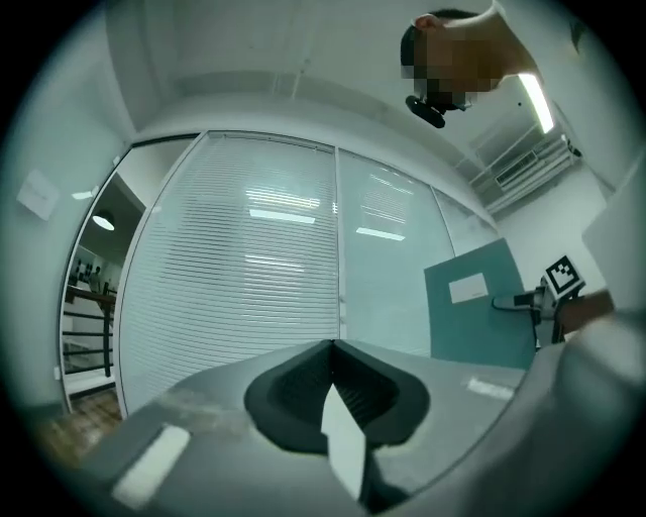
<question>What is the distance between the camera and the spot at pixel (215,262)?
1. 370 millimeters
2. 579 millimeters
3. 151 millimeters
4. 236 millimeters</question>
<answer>2</answer>
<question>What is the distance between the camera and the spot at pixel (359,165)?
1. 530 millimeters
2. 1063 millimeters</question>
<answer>2</answer>
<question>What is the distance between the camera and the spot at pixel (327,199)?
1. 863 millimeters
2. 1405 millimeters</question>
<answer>1</answer>
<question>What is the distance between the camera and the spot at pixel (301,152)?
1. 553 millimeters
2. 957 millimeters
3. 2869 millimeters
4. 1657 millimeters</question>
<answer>2</answer>
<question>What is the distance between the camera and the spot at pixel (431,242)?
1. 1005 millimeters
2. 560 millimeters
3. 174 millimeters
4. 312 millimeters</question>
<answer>1</answer>
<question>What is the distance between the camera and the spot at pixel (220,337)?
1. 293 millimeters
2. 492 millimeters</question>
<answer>2</answer>
